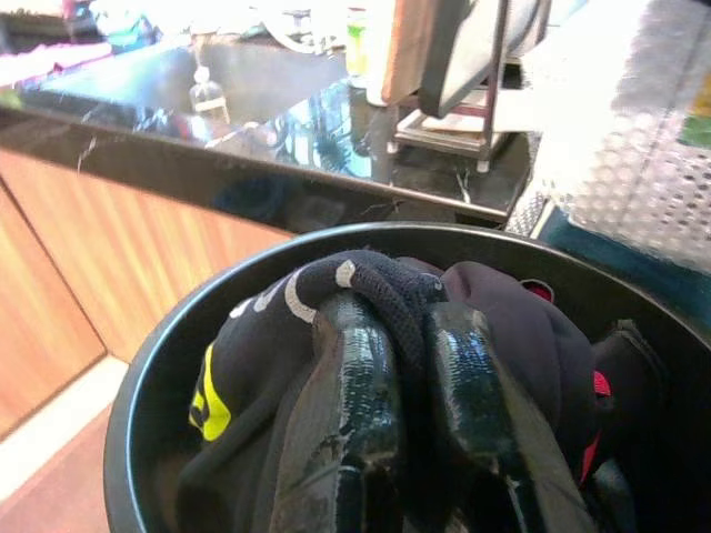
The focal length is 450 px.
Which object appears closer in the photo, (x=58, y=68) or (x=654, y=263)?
(x=654, y=263)

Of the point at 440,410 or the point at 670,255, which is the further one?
the point at 670,255

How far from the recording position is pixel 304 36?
113.1cm

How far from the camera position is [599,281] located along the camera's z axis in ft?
0.868

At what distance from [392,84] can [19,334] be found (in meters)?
0.948

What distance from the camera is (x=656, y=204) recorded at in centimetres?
22.2

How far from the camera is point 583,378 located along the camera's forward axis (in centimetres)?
19.5

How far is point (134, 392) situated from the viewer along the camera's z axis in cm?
19.3

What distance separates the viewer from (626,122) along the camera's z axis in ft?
0.697

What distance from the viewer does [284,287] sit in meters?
0.125

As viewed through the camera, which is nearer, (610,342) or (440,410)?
(440,410)

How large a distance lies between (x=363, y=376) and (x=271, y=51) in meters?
1.231

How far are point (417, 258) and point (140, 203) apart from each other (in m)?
0.639

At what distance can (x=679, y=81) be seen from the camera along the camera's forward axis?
7.48 inches

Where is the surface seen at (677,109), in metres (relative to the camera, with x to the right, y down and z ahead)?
(0.141, -0.070, 0.196)

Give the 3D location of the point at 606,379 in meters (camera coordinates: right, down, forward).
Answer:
(0.136, 0.061, 0.244)

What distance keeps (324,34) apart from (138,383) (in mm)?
1061
